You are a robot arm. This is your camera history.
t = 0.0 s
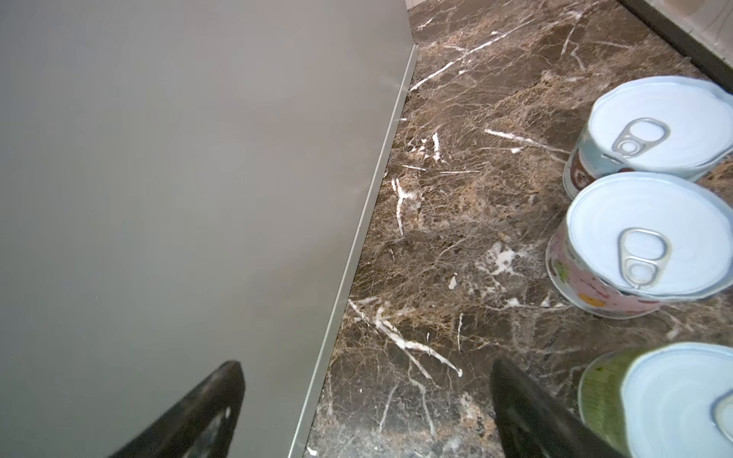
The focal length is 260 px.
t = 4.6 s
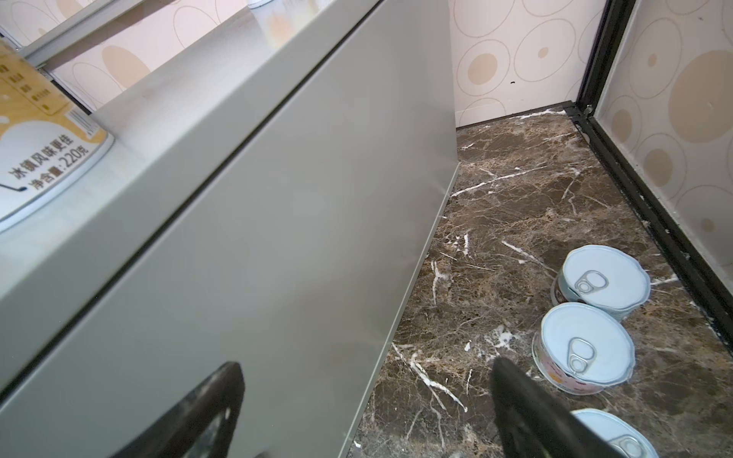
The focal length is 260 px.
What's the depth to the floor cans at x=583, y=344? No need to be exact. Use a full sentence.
The camera sees the floor cans at x=583, y=344 at a depth of 258 millimetres.
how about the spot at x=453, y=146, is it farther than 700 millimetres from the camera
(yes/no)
no
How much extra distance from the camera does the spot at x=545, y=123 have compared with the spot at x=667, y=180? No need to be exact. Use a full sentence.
How much farther the spot at x=545, y=123 is than the spot at x=667, y=180 from the camera: 121 millimetres.
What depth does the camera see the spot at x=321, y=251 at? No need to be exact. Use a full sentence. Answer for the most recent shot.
The picture puts the spot at x=321, y=251 at a depth of 206 millimetres.
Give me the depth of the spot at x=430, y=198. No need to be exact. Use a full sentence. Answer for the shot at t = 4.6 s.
The picture puts the spot at x=430, y=198 at a depth of 410 millimetres.
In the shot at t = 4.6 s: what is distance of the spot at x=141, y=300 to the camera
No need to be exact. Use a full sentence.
From the lens, the spot at x=141, y=300 is about 109 millimetres away.
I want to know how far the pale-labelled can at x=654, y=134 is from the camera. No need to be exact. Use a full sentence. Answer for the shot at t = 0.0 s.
The distance between the lens and the pale-labelled can at x=654, y=134 is 168 millimetres.
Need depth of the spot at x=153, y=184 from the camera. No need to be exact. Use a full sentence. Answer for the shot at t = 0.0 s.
In camera coordinates, the spot at x=153, y=184 has a depth of 105 millimetres.
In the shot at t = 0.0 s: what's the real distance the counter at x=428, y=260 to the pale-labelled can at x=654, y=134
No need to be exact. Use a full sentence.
A string stretched from the counter at x=428, y=260 to the pale-labelled can at x=654, y=134 would measure 175 millimetres.
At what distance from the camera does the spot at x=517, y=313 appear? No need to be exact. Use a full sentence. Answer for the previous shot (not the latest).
Along the camera's viewing axis, the spot at x=517, y=313 is 205 millimetres out.
